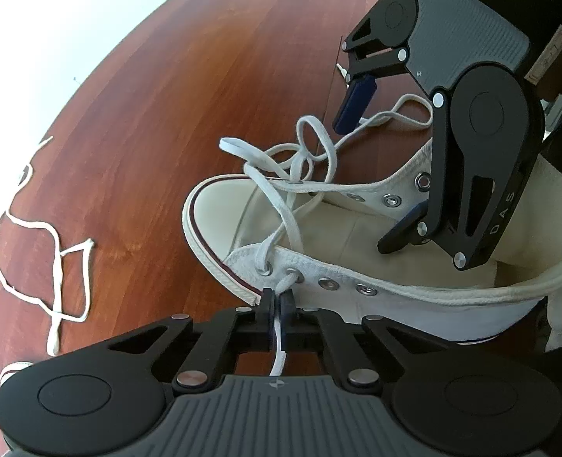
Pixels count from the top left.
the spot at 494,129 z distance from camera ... 84 millimetres
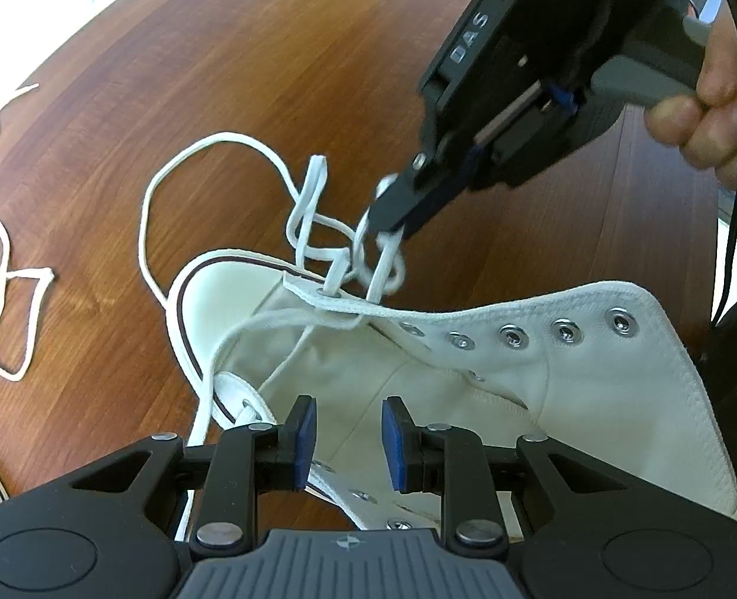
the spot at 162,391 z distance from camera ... 231 millimetres
